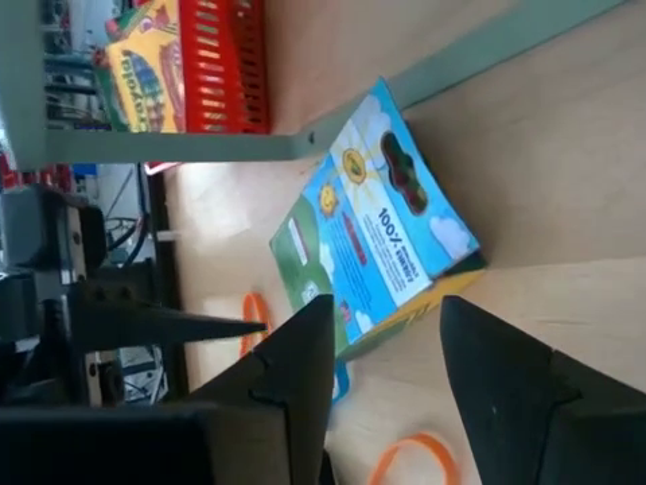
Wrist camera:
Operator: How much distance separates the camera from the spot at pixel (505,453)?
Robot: Approx. 71 millimeters.
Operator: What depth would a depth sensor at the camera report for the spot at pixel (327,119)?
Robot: Approx. 234 millimeters.
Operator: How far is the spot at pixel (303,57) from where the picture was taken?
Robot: Approx. 251 millimeters.
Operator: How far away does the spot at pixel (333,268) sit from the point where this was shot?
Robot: Approx. 186 millimeters.
